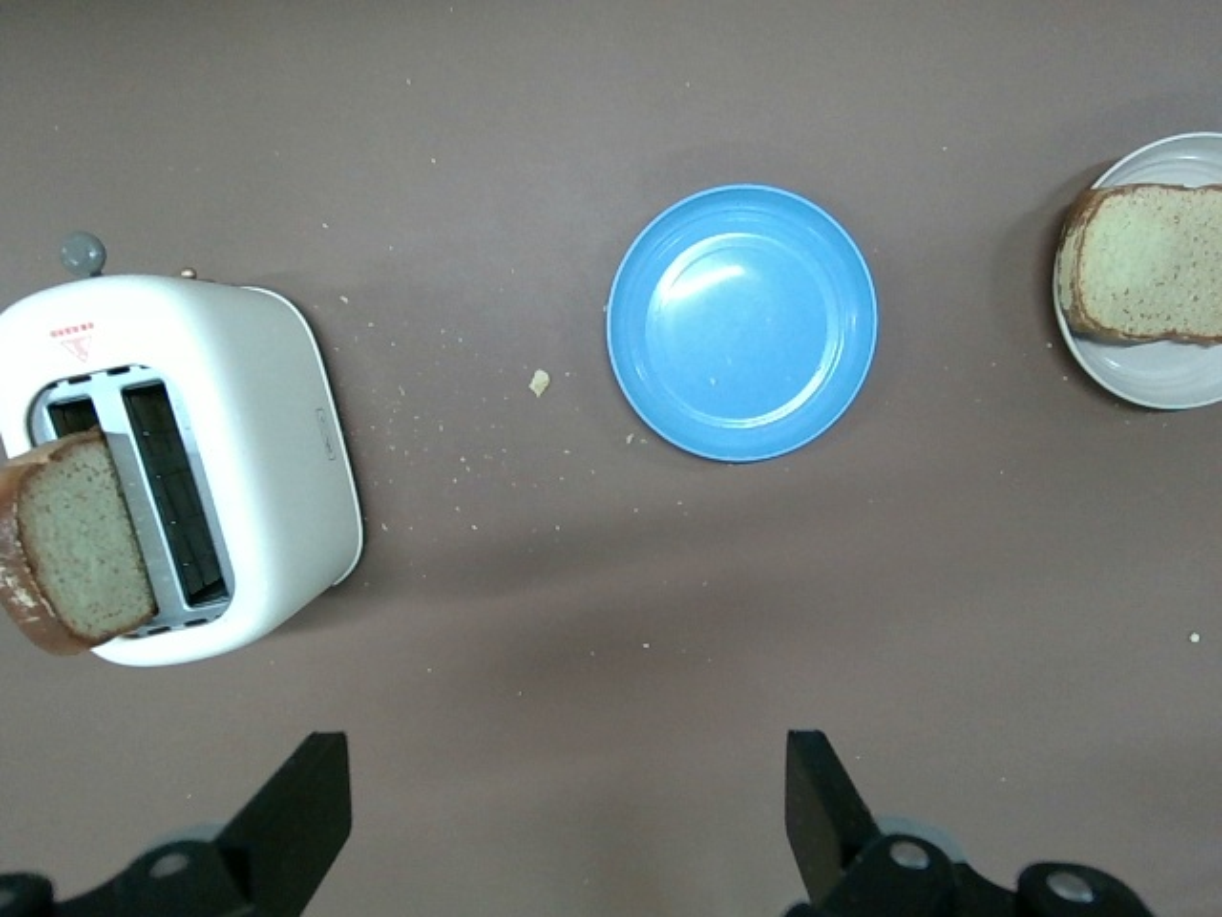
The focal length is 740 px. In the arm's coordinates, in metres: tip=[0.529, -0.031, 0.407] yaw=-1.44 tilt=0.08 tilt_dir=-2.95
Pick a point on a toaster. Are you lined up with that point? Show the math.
Toaster: pixel (197, 373)
Spot straight below the gripper: (601, 455)
Gap right in the image ≈ -0.216 m
Gap up in the image ≈ 0.075 m
Image right, in the arm's axes = (cos(yaw), sin(yaw)) = (cos(-1.44), sin(-1.44)) = (0.130, -0.991)
Image up, in the arm's axes = (-sin(yaw), cos(yaw)) = (0.991, 0.130)
Move = gap right × image right + gap up × image up = -0.216 × (0.130, -0.991) + 0.075 × (0.991, 0.130) = (0.046, 0.224) m
Goal = tip + move = (0.529, -0.031) + (0.046, 0.224) = (0.575, 0.193) m
Length of the move = √(0.046² + 0.224²) = 0.229 m
Lined up (within 0.02 m)? 0.229 ≥ 0.02, so no
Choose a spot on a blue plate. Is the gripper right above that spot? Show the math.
Blue plate: pixel (745, 306)
Spot straight below the gripper: (601, 455)
Gap right in the image ≈ 0.110 m
Gap up in the image ≈ 0.112 m
Image right, in the arm's axes = (cos(yaw), sin(yaw)) = (cos(-1.44), sin(-1.44)) = (0.130, -0.991)
Image up, in the arm's axes = (-sin(yaw), cos(yaw)) = (0.991, 0.130)
Move = gap right × image right + gap up × image up = 0.110 × (0.130, -0.991) + 0.112 × (0.991, 0.130) = (0.125, -0.094) m
Goal = tip + move = (0.529, -0.031) + (0.125, -0.094) = (0.654, -0.125) m
Length of the move = √(0.125² + (-0.094)²) = 0.156 m
Lined up (within 0.02 m)? 0.156 ≥ 0.02, so no
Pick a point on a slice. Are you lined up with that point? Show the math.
Slice: pixel (73, 577)
Spot straight below the gripper: (601, 455)
Gap right in the image ≈ -0.261 m
Gap up in the image ≈ -0.024 m
Image right, in the arm's axes = (cos(yaw), sin(yaw)) = (cos(-1.44), sin(-1.44)) = (0.130, -0.991)
Image up, in the arm's axes = (-sin(yaw), cos(yaw)) = (0.991, 0.130)
Move = gap right × image right + gap up × image up = -0.261 × (0.130, -0.991) + (-0.024) × (0.991, 0.130) = (-0.058, 0.256) m
Goal = tip + move = (0.529, -0.031) + (-0.058, 0.256) = (0.471, 0.225) m
Length of the move = √((-0.058)² + 0.256²) = 0.262 m
Lined up (within 0.02 m)? 0.262 ≥ 0.02, so no
